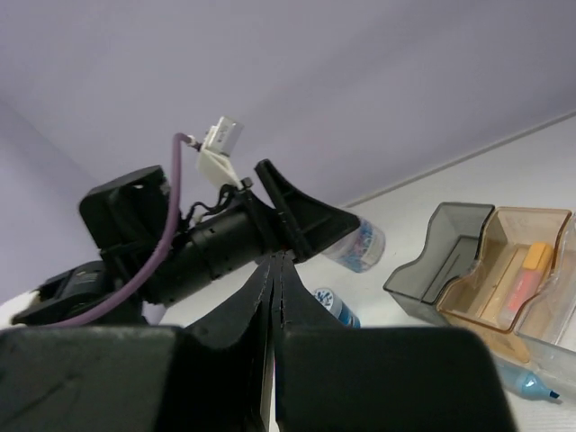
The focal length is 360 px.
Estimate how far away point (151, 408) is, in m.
0.030
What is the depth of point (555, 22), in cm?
51.5
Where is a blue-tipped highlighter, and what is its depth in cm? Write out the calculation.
Location: (518, 380)
Endpoints: (519, 395), (529, 371)
Apparent size = √((529 − 519)² + (395 − 371)²) = 26 px
Physical size ≈ 2.5 cm
Distance = focal length × physical size / apparent size = 360 × 2.5 / 26 = 34.6 cm
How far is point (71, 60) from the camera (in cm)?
73.7
